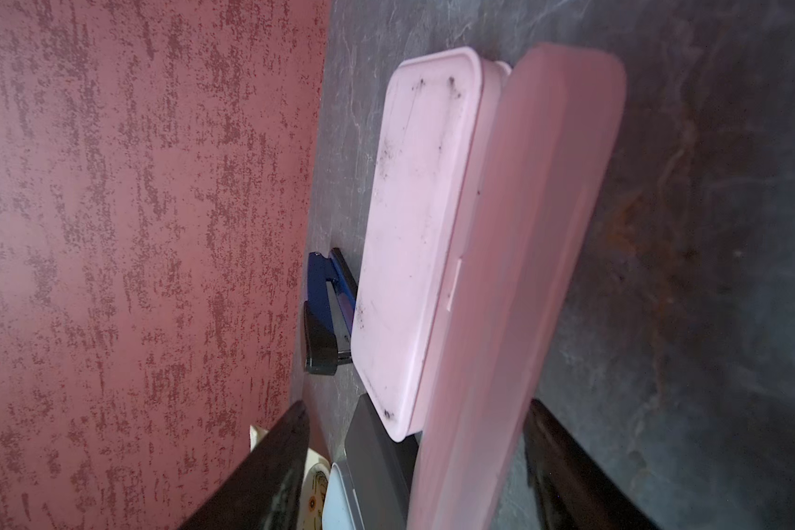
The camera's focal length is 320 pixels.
What is the two-direction offset between the gripper axis and the paler pink case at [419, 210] in m? A rough figure will do. right 0.00 / up 0.03
remaining end effector advance to the paler pink case in m? A rough figure will do. Digits only. 0.09
